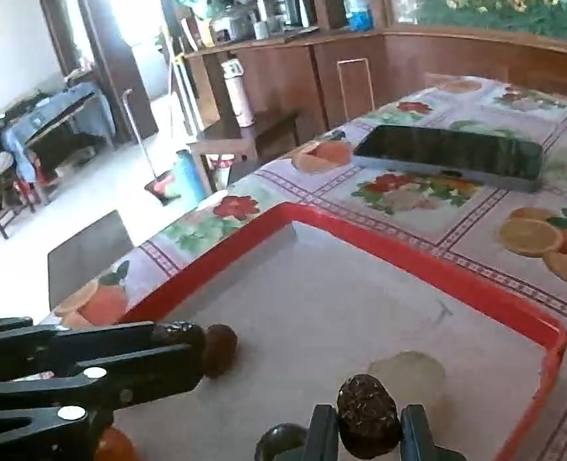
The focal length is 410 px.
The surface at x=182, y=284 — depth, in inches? 9.9in
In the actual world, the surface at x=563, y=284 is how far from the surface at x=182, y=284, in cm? 23.2cm
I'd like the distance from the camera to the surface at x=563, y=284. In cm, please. 19.7cm
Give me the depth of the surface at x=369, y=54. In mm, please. 1275mm
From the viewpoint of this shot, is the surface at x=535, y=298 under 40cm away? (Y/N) Y
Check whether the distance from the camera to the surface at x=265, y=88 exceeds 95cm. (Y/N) Y
